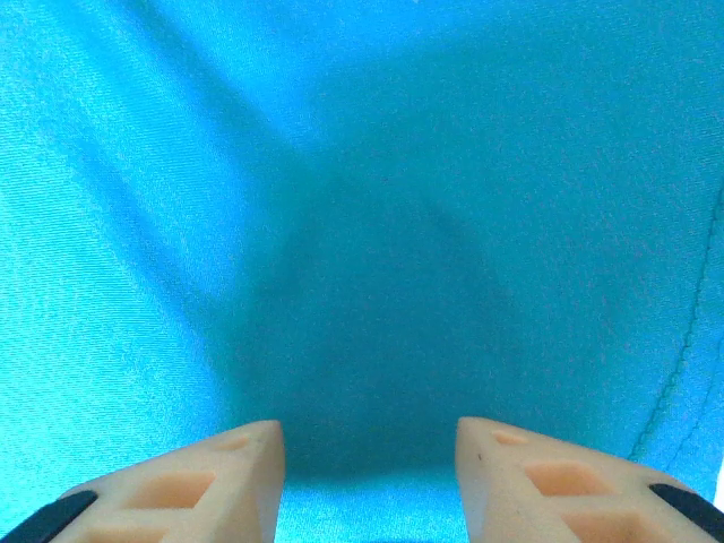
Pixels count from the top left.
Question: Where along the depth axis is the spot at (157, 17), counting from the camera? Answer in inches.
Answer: 3.4 inches

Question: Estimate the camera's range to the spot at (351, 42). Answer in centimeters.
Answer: 8.7 centimeters

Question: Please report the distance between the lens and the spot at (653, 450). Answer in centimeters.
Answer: 9.8 centimeters

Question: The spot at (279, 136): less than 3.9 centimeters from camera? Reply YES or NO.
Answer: NO

